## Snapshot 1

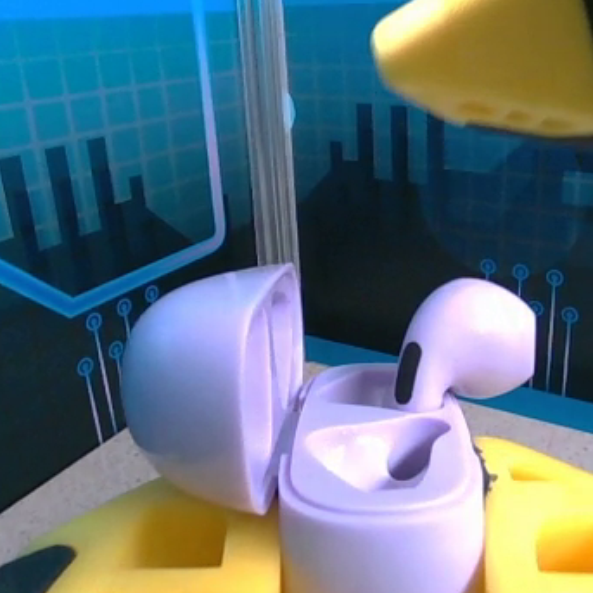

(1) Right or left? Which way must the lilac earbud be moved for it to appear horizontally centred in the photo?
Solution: left
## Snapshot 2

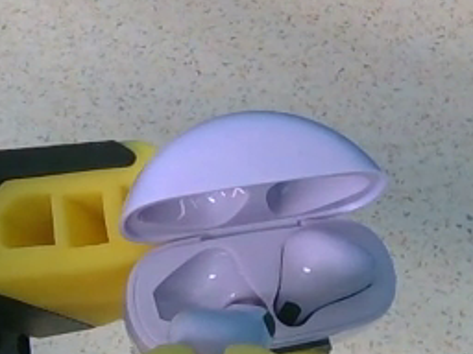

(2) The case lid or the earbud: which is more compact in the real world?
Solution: the earbud
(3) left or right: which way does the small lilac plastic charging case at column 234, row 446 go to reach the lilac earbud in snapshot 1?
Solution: right
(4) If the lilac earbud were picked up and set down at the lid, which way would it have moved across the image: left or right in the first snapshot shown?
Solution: left
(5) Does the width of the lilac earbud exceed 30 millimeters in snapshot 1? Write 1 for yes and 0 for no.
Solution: 0
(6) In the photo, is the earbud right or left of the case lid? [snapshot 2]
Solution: right
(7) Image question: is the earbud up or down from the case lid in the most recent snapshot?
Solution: down
